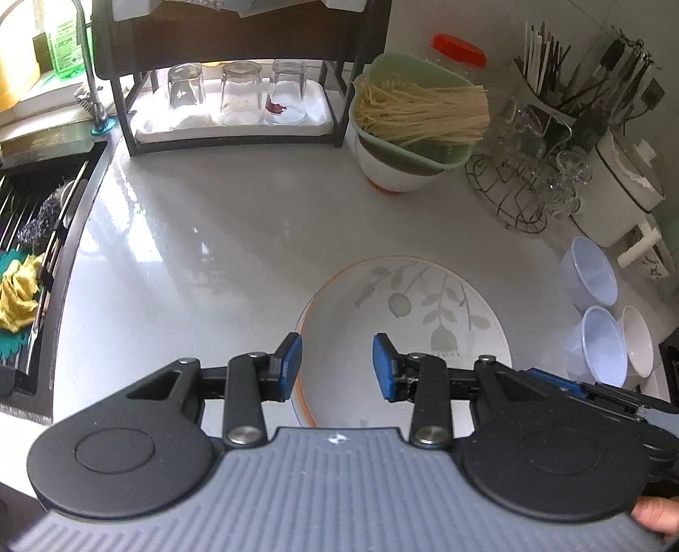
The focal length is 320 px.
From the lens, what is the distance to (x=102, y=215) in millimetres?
282

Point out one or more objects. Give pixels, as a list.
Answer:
- sink (34,255)
- white pot (620,187)
- small white bowl (639,342)

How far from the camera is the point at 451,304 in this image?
28.2 cm

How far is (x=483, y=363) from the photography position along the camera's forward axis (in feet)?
0.33

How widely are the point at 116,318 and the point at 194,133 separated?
24.4 centimetres

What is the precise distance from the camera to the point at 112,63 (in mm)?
217

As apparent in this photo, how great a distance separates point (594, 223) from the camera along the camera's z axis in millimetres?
439

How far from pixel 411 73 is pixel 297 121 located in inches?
6.39

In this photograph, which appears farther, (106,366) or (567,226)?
(567,226)

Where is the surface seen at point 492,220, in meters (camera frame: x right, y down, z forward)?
(0.214, -0.065, 0.409)

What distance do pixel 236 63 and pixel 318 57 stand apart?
4.16 inches

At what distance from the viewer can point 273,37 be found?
12.17 inches

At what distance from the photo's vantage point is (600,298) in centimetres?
36.0

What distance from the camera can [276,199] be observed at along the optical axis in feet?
1.12

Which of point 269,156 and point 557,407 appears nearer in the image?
point 557,407

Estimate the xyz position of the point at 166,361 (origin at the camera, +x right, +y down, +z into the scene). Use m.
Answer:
(-0.144, 0.079, 0.230)

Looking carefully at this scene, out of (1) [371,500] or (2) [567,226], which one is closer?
(1) [371,500]

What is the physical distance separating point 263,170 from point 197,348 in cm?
21.8
